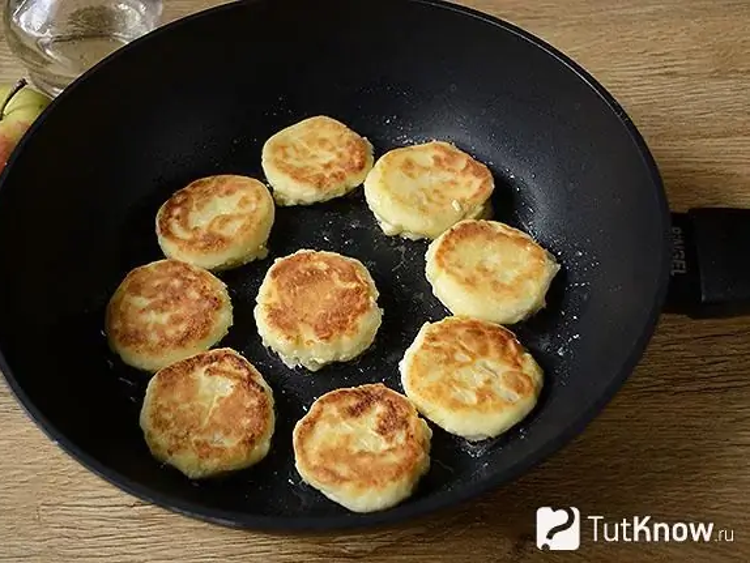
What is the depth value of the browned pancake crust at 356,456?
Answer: 63.8 centimetres
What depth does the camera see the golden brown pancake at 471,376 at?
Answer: 66.4 centimetres
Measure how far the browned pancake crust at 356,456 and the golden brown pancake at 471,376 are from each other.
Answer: 6.3 centimetres
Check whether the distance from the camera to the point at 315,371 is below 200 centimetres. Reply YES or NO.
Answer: YES
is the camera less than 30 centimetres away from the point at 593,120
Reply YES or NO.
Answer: NO
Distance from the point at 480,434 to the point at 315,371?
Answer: 8.2 centimetres
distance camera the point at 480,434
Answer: 65.2 centimetres
